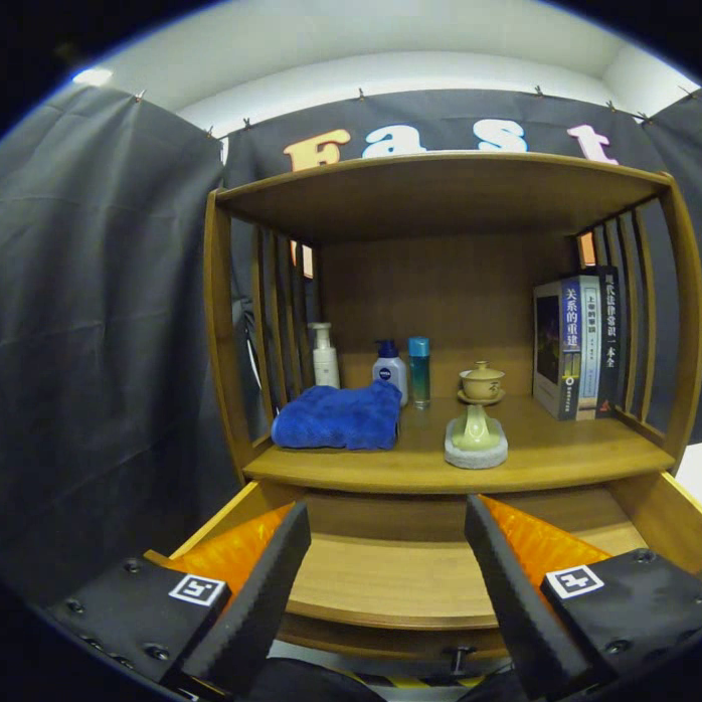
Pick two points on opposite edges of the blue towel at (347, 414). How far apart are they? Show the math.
Actual size ≈ 15.8 cm
Edge pixels: (279, 414), (398, 414)
Size in the image = 398 - 279 = 119 px
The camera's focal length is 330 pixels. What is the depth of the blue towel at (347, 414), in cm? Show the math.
Distance from the camera = focal length × actual size / size in the image = 330 × 15.8 / 119 = 43.8 cm
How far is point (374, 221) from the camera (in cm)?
49.7
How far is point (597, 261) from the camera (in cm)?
46.9
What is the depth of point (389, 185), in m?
0.347
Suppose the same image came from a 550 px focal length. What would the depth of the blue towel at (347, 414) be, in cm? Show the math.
Distance from the camera = focal length × actual size / size in the image = 550 × 15.8 / 119 = 73.0 cm
